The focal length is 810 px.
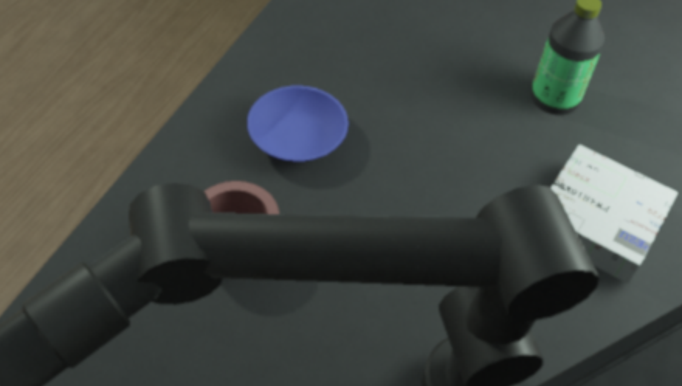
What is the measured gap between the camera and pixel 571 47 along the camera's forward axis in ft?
3.28

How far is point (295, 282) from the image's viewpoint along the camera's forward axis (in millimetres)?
913

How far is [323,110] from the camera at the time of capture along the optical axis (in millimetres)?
1058

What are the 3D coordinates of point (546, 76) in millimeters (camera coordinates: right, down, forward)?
(268, -152, 1054)

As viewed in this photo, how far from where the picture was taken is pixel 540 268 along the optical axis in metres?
0.59

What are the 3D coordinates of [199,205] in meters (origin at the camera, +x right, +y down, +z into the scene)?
(-0.126, 0.011, 0.719)

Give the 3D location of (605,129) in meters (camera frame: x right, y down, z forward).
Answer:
(0.354, -0.085, 1.078)

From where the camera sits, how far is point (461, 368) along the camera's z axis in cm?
72.5

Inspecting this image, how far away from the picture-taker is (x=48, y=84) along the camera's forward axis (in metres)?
2.03

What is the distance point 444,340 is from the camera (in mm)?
841

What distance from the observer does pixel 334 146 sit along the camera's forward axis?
3.284 feet

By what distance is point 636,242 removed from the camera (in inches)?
36.06
